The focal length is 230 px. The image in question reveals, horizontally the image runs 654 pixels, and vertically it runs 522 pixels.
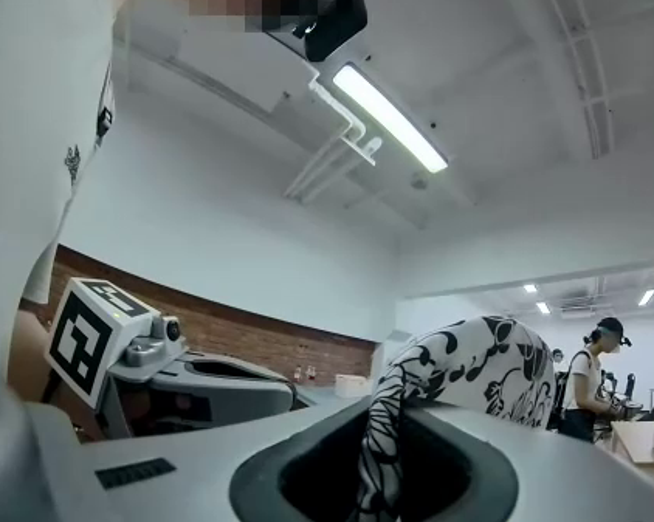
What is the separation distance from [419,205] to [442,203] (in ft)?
1.10

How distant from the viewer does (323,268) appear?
9.622ft

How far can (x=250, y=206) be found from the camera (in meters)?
2.61

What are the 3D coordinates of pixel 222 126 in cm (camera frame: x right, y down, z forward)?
(-126.5, -156.1, 256.8)

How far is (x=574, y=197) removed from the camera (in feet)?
5.15

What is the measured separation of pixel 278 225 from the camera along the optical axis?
273.7 centimetres

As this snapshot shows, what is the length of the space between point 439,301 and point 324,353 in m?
2.55

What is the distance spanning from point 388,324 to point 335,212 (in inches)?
68.91

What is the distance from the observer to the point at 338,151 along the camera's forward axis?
6.511 feet

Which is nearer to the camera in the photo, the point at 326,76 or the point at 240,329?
the point at 326,76

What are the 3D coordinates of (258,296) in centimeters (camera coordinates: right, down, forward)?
(-73.0, 36.5, 247.5)

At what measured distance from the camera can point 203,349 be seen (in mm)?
2169

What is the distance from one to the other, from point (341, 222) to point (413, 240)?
1.16 metres

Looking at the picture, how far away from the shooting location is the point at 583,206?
1.47 m

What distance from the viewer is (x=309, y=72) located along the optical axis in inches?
55.57

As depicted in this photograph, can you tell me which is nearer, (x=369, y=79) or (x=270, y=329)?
(x=369, y=79)

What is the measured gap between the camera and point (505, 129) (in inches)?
69.99

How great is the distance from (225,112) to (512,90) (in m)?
2.89

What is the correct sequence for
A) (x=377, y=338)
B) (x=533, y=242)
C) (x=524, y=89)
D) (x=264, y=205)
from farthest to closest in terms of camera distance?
(x=377, y=338)
(x=264, y=205)
(x=533, y=242)
(x=524, y=89)

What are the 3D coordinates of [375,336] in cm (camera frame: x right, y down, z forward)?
(66.4, 107.3, 313.7)

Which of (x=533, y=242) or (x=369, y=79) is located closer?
(x=369, y=79)

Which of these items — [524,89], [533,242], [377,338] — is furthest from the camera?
[377,338]

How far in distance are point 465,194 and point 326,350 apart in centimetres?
261.8
